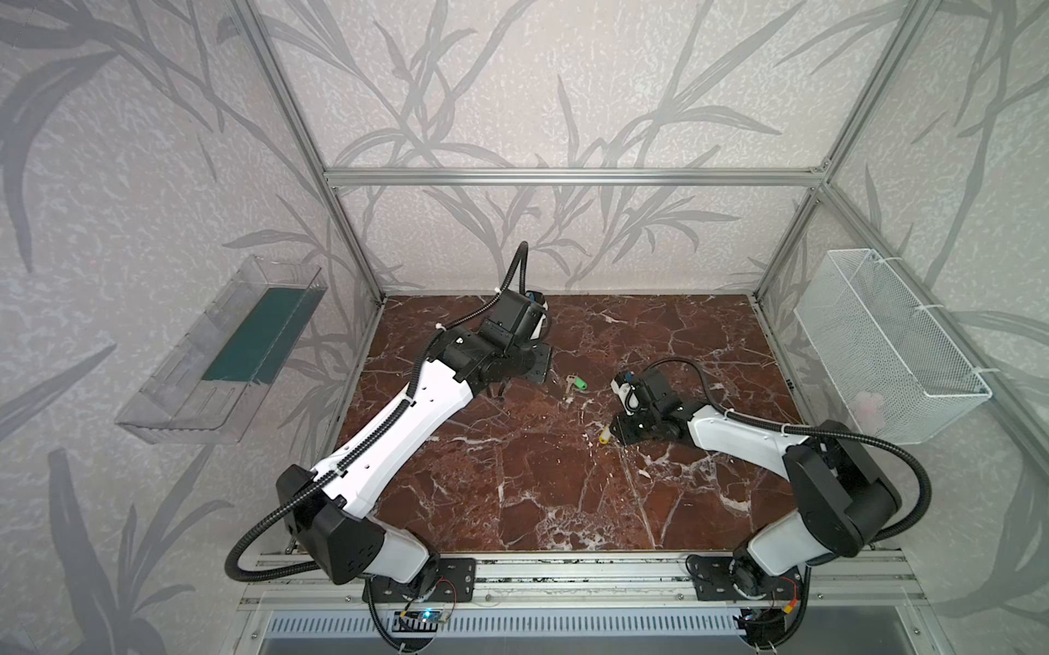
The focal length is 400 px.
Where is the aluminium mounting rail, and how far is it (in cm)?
(447, 577), 76.0 cm
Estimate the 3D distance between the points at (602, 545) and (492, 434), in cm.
33.5
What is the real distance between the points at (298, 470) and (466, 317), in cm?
25.9
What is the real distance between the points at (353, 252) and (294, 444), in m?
0.51
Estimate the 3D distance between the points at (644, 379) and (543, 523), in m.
0.37
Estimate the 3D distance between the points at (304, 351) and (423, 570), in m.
0.57
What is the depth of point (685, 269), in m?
1.23
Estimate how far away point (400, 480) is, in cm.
87.7
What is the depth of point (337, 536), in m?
0.39
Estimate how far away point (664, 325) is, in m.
1.16
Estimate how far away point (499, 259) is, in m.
1.19
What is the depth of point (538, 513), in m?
0.83
